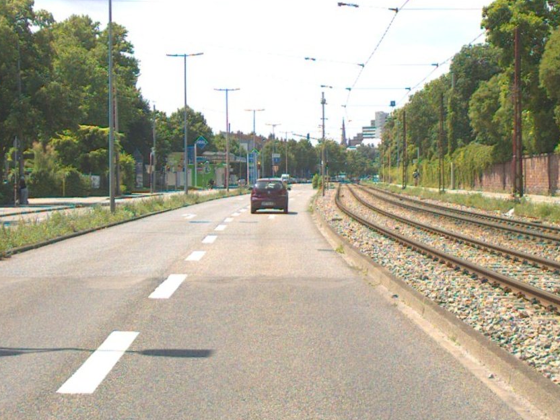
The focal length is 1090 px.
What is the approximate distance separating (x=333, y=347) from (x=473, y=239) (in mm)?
16741

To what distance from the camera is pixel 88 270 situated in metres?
18.2

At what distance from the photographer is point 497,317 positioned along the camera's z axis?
1100 centimetres

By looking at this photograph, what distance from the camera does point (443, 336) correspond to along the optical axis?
1073cm

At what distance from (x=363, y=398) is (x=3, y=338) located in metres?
4.52

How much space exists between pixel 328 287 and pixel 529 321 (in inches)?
216

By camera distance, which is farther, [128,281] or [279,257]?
[279,257]

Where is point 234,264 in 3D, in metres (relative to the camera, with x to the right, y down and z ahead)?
(-0.85, 0.96, 20.34)

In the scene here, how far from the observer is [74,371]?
8729 millimetres

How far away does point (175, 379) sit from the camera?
27.9 feet

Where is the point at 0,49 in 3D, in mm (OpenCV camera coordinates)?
(-18324, -10007, 70996)

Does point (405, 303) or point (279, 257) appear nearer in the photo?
point (405, 303)

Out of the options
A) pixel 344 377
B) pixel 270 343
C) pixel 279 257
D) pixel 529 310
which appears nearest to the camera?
pixel 344 377

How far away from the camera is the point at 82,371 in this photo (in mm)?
8747

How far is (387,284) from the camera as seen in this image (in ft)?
51.6

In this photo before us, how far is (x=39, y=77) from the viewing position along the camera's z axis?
7094 cm

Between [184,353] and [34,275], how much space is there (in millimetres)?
8343

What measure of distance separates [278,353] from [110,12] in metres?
30.5

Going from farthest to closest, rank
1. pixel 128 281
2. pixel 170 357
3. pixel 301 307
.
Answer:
pixel 128 281 > pixel 301 307 > pixel 170 357

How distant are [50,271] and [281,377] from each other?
10.3m

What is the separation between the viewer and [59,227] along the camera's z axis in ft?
96.3

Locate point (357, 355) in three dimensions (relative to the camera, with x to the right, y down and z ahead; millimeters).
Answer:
(684, 1227, 9689)

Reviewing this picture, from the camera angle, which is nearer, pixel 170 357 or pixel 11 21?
pixel 170 357
